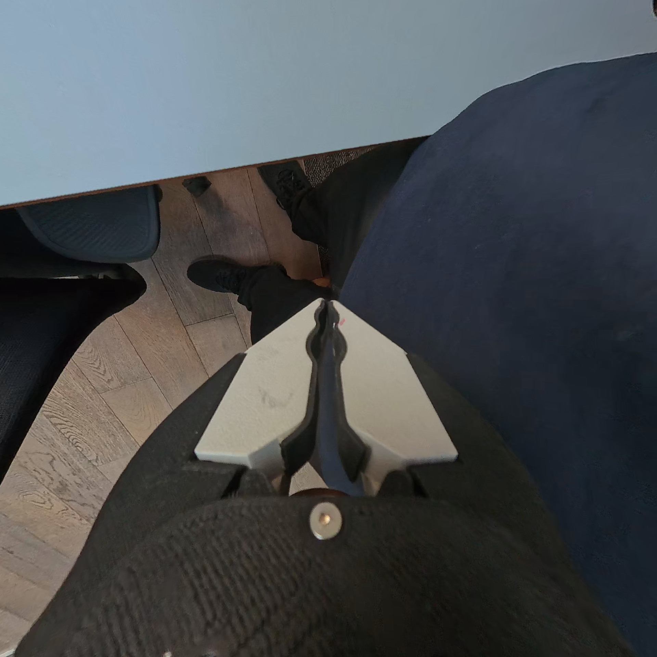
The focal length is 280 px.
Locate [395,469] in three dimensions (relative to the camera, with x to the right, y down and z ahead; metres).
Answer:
(0.015, 0.032, 0.063)

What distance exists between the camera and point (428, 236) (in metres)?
0.159

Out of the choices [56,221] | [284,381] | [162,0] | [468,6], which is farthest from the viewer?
[56,221]

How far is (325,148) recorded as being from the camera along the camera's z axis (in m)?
0.159

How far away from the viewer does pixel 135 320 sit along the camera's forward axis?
33.76 inches

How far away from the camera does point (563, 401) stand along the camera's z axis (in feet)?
0.328

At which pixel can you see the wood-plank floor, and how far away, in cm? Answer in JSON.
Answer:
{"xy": [106, 409], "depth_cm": 95.3}

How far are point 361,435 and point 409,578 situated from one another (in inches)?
1.14

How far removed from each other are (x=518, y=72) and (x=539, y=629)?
10.44 inches

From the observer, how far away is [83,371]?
0.872 meters

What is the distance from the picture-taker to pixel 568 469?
0.325ft

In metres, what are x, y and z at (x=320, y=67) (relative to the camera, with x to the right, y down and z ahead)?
(-0.004, -0.135, 0.142)

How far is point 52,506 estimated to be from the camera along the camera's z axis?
1.051 m

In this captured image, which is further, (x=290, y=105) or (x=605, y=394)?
(x=290, y=105)

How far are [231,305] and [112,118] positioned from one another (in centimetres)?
84.7

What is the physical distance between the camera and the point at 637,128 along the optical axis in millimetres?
119

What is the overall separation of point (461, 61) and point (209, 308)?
0.896 m

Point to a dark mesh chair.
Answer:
(96, 227)

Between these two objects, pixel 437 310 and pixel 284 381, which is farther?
pixel 437 310
